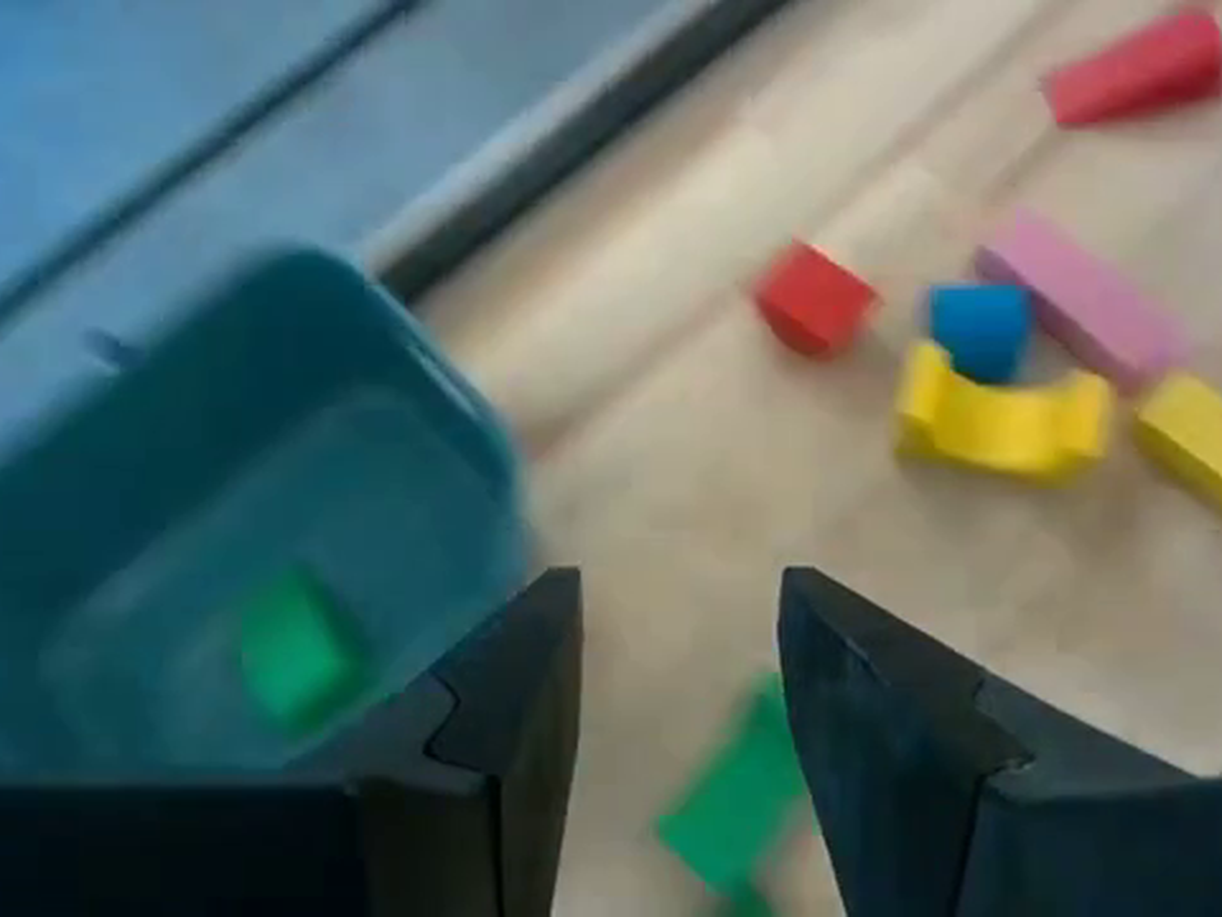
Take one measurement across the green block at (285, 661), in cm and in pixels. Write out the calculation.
True size ≈ 4.2 cm
Edges: (243, 687), (348, 625)
Size in pixels = √((348 - 243)² + (687 - 625)²) = 122 px
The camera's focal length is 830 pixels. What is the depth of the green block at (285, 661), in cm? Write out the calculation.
Depth = focal length · true size / size in pixels = 830 · 4.2 / 122 = 28.6 cm
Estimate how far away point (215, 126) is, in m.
1.690
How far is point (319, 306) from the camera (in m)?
0.292
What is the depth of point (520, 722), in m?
0.066
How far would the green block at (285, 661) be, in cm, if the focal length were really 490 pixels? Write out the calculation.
Depth = focal length · true size / size in pixels = 490 · 4.2 / 122 = 16.9 cm
